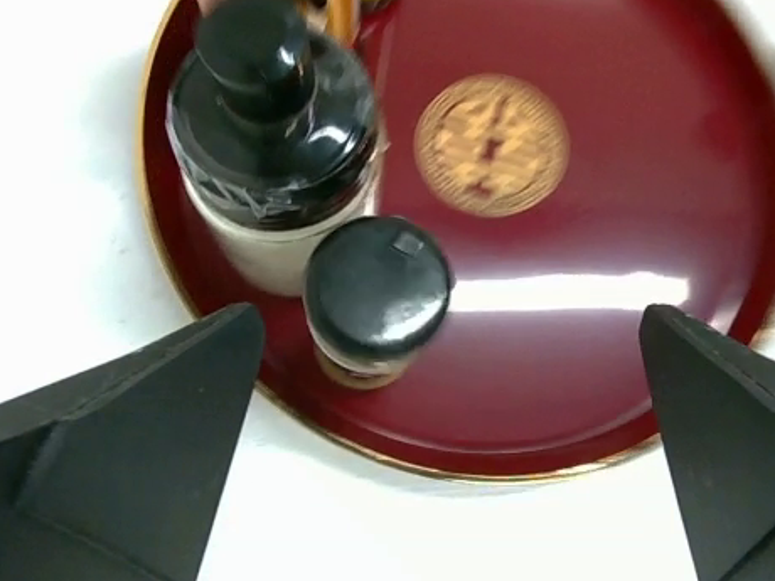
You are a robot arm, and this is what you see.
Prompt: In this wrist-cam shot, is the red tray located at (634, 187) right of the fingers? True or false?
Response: true

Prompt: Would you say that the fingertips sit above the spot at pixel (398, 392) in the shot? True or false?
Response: true

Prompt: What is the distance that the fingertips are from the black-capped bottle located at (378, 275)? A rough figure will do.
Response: 4 cm

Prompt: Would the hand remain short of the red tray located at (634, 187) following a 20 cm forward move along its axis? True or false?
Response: false

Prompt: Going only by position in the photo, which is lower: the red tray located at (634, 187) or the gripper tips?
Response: the gripper tips

